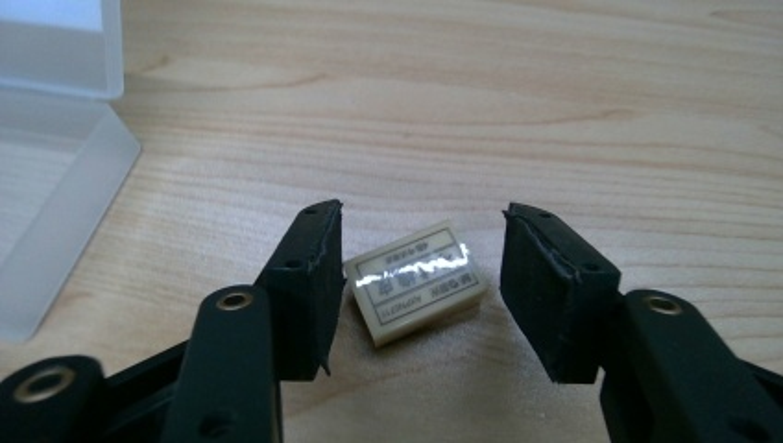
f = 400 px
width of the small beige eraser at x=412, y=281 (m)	0.03
